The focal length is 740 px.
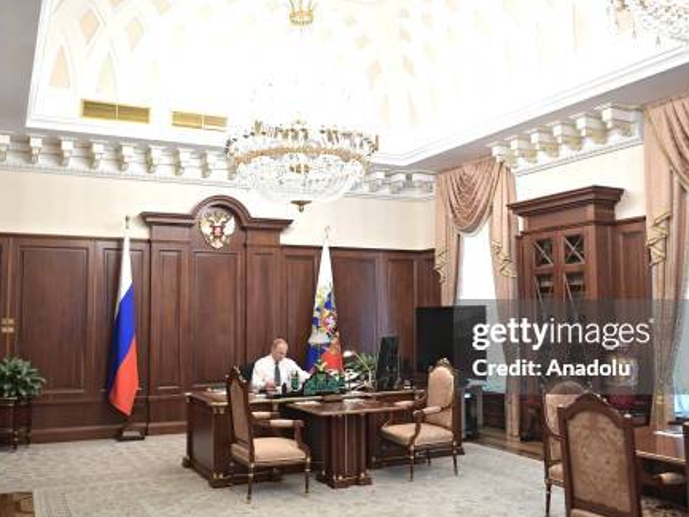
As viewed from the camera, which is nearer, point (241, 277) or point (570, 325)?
point (570, 325)

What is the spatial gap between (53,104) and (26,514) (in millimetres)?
4791

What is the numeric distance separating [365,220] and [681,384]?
5305 mm

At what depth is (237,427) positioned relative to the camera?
6.15m

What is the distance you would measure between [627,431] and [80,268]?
7.16 m

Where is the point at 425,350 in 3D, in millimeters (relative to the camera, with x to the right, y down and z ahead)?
(1076, 1220, 9838)

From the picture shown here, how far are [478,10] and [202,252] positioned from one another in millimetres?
4524

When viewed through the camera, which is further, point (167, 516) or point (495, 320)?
point (495, 320)

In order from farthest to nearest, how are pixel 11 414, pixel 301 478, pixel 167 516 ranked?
pixel 11 414, pixel 301 478, pixel 167 516

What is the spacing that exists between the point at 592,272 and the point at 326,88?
10.6 feet

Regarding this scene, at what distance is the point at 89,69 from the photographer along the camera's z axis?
865 cm

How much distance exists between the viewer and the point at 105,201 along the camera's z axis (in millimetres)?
9330

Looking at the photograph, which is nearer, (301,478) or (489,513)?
(489,513)

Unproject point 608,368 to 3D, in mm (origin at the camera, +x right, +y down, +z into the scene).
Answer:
(2632, 1093, 7355)

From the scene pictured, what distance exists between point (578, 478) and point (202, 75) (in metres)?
6.95

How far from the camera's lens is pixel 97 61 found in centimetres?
869

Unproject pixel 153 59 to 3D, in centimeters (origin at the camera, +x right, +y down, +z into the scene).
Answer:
(-230, -240, 899)

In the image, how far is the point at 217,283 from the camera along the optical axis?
9.76 metres

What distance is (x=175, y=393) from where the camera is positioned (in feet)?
30.6

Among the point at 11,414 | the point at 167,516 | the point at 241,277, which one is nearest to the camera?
the point at 167,516

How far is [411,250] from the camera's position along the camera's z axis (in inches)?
440

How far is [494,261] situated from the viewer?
912 cm

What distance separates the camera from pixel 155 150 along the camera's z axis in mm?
9184
